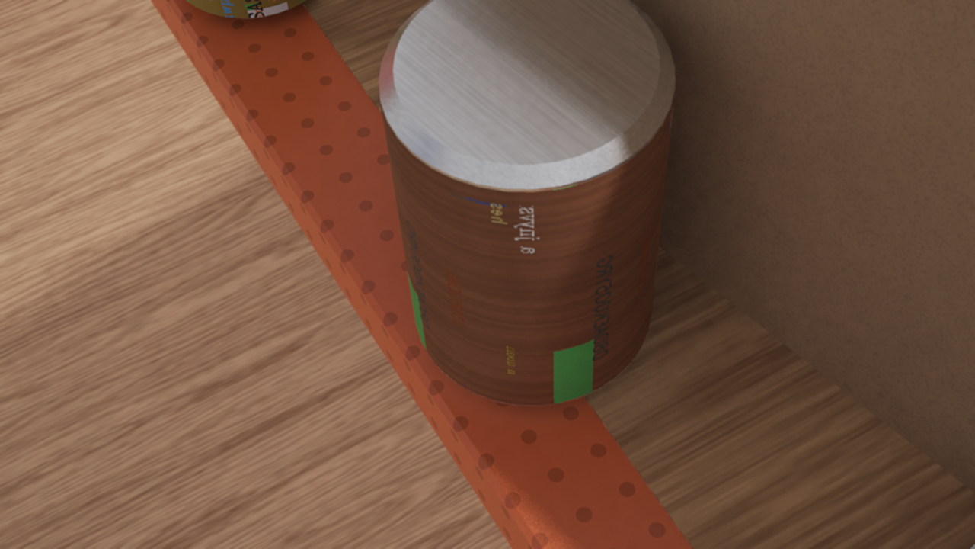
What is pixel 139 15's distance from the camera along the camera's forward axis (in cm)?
174.8

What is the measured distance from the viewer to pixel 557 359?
370 millimetres

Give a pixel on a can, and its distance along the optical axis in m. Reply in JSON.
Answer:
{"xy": [529, 187], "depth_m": 0.308}

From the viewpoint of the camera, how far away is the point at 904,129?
306 mm

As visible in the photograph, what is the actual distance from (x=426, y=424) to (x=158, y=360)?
0.31 metres

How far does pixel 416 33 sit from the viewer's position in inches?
13.13

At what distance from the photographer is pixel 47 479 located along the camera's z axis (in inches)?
53.30

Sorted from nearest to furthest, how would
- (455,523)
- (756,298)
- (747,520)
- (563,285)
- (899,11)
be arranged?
(899,11), (563,285), (747,520), (756,298), (455,523)

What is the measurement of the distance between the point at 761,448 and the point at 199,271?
1.19 m

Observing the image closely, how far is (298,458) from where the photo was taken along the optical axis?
135.5 centimetres

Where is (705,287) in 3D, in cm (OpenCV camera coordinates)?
(6.9, 0.4, 41.8)

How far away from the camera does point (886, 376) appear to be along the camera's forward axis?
0.37 metres

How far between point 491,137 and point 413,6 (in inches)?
7.87

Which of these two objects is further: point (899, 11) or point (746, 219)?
point (746, 219)

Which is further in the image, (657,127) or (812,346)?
(812,346)

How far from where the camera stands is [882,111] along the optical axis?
1.012 feet

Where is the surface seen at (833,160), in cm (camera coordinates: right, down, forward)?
(8.7, -2.9, 33.3)

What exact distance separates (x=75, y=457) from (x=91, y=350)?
131 mm
